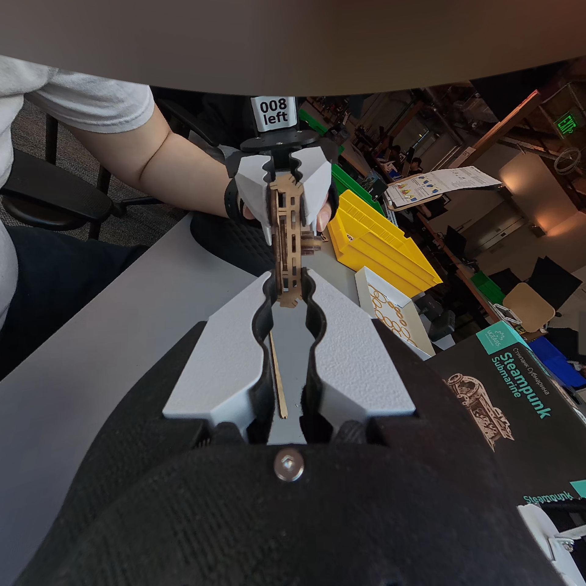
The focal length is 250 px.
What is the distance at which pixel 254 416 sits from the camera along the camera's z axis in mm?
77

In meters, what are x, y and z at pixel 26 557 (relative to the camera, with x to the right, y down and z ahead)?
(-0.132, 0.130, 0.121)

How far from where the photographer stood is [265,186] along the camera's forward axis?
0.476ft

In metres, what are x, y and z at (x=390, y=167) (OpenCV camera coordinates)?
(1.929, -2.486, 4.878)

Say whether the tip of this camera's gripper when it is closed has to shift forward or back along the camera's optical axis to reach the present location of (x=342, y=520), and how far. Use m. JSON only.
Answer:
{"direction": "back", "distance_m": 0.110}

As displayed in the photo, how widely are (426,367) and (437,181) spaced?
1432 millimetres

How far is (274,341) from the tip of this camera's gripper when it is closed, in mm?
173

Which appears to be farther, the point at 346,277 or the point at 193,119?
the point at 193,119

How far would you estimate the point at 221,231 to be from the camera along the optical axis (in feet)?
1.166

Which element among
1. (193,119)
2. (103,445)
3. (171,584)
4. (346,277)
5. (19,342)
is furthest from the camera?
(193,119)

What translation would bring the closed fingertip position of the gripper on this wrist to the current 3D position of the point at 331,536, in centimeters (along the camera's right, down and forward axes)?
(0.8, 5.4, -11.2)

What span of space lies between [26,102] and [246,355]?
2102 mm

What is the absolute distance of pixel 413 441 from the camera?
0.058 metres

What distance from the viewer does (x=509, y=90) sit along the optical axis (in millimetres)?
3987

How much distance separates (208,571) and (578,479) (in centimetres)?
37.3

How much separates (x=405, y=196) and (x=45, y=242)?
51.91 inches

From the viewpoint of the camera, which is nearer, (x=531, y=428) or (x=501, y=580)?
(x=501, y=580)

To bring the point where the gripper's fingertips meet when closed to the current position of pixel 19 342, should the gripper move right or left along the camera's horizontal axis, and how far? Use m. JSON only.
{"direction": "left", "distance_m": 0.304}

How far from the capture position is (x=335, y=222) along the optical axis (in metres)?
0.621

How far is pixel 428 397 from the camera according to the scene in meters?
0.067

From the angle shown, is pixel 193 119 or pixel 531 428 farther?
pixel 193 119

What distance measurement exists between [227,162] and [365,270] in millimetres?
441

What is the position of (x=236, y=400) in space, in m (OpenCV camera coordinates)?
(-0.015, 0.029, 0.067)

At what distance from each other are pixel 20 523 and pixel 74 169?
1549 millimetres

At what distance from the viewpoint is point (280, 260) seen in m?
0.142

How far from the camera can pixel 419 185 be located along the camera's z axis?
124.3 centimetres

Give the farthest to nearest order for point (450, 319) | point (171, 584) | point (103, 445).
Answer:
point (450, 319) → point (103, 445) → point (171, 584)
